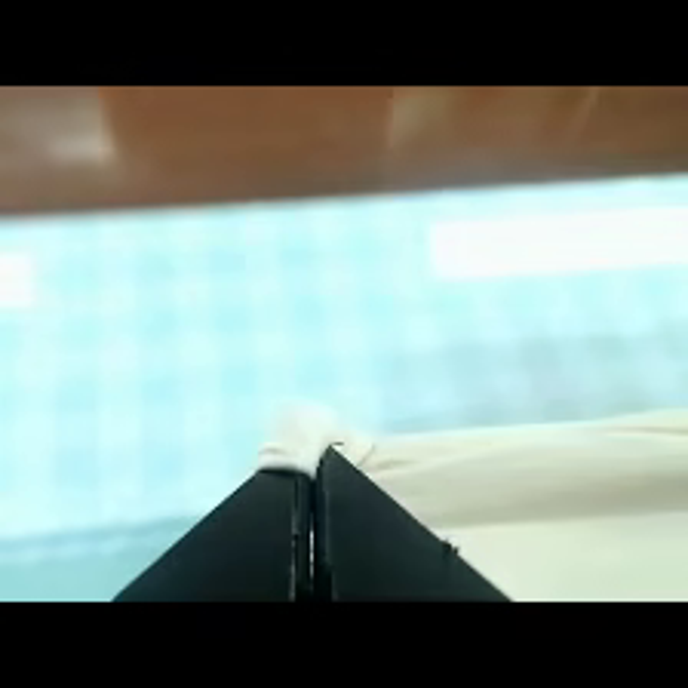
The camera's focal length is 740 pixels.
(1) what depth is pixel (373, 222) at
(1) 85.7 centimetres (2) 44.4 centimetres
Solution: (1)
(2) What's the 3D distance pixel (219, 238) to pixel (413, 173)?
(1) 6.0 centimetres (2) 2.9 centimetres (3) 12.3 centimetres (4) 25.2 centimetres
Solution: (4)
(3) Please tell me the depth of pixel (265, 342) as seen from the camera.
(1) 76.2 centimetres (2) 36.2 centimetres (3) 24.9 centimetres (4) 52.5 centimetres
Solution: (1)
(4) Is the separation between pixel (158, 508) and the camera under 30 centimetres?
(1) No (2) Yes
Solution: (1)
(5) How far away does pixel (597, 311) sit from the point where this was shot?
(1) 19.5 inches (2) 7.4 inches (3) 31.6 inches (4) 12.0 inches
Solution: (3)
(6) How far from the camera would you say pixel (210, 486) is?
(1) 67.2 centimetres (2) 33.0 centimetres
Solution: (1)
